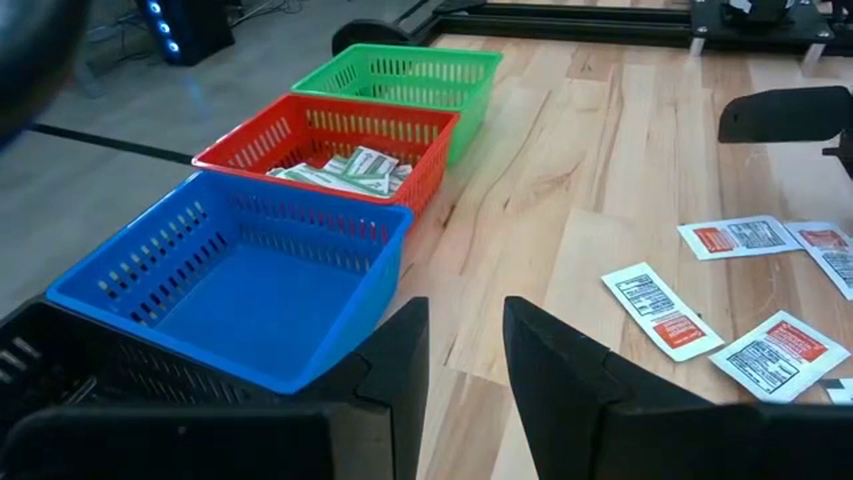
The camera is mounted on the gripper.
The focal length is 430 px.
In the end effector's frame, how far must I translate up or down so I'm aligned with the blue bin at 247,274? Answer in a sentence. For the arm to point straight at the blue bin at 247,274, its up/down shift in the gripper's frame is 59 millimeters down.
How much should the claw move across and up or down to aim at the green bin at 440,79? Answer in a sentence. Along its own axes, the gripper should go toward the green bin at 440,79 by 1 millimeter left and 63 millimeters up.
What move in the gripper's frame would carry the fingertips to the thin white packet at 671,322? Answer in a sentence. Using the gripper's own axes, the move from the fingertips to the thin white packet at 671,322 is 120 millimeters right, 63 millimeters down and 108 millimeters forward.
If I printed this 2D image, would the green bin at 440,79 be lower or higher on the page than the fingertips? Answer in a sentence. In the 2D image, the green bin at 440,79 appears higher than the fingertips.
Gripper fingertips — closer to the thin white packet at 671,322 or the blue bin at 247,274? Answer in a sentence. Considering the thin white packet at 671,322 and the blue bin at 247,274, the one nearest the gripper tips turns out to be the thin white packet.
